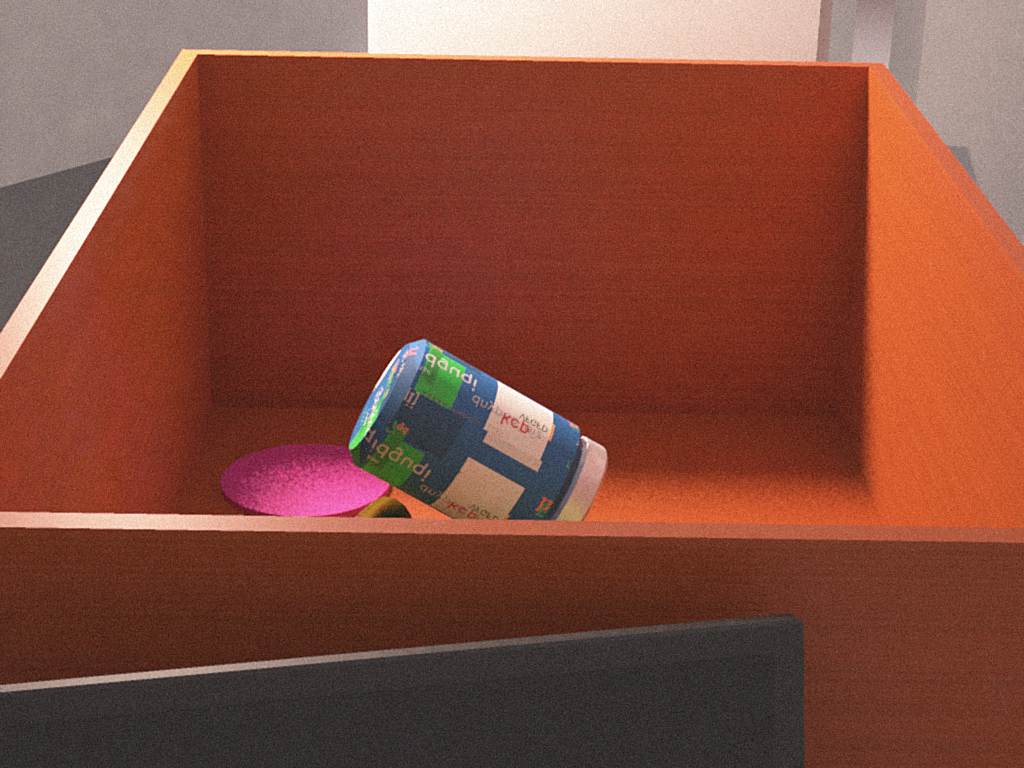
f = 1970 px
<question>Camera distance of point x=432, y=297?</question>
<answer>About 117.3 cm.</answer>
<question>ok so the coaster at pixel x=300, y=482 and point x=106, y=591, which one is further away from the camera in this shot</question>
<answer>The coaster at pixel x=300, y=482.</answer>
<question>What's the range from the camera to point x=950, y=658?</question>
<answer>About 59.0 cm.</answer>
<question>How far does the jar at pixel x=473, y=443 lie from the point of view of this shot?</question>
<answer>About 97.2 cm.</answer>
